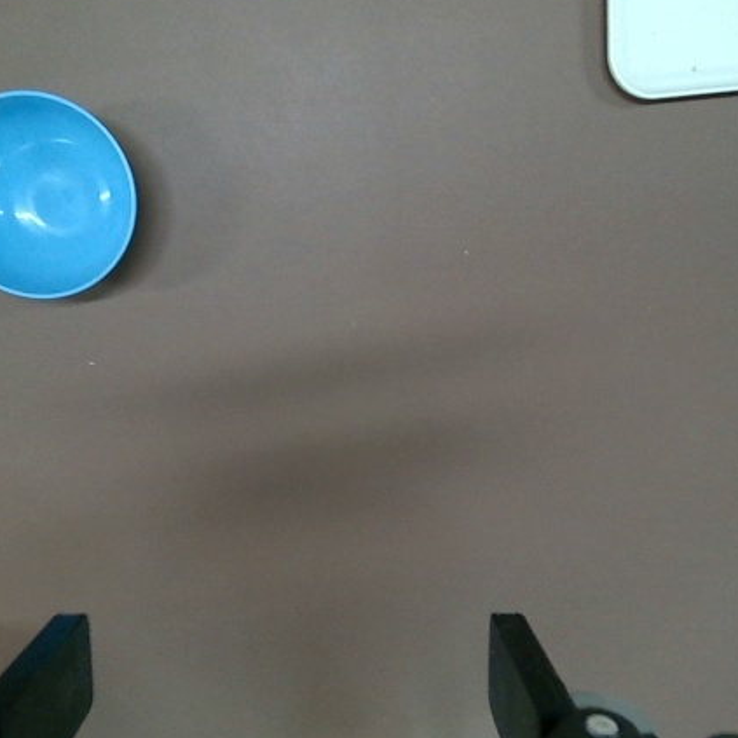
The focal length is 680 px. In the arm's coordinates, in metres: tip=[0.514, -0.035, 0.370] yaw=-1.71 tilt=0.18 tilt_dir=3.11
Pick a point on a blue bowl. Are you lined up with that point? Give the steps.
Blue bowl: at (34, 191)
Spot straight below the gripper: (312, 325)
Gap right in the image ~ -0.200 m
Gap up in the image ~ 0.107 m
Image right, in the arm's axes = (cos(yaw), sin(yaw)) = (cos(-1.71), sin(-1.71)) = (-0.139, -0.990)
Image up, in the arm's axes = (-sin(yaw), cos(yaw)) = (0.990, -0.139)
Move = gap right * image right + gap up * image up = -0.200 * (-0.139, -0.990) + 0.107 * (0.990, -0.139) = (0.134, 0.183) m
New position = tip + move = (0.514, -0.035) + (0.134, 0.183) = (0.648, 0.148) m
Length of the move = sqrt(0.134**2 + 0.183**2) = 0.227 m
Lined up (within 0.02 m)? 0.227 >= 0.02, so no
